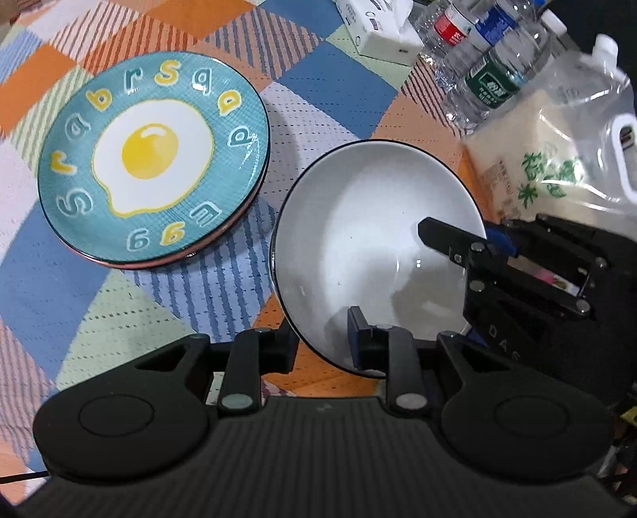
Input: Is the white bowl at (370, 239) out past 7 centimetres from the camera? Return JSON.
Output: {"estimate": true}
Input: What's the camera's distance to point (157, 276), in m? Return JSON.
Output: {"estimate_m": 0.211}
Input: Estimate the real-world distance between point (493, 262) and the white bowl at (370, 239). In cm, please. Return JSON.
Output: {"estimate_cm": 7.7}
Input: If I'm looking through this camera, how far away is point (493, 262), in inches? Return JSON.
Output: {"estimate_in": 4.9}
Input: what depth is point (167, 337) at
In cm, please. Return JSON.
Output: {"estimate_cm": 20.1}
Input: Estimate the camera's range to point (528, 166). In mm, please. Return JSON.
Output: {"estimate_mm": 251}
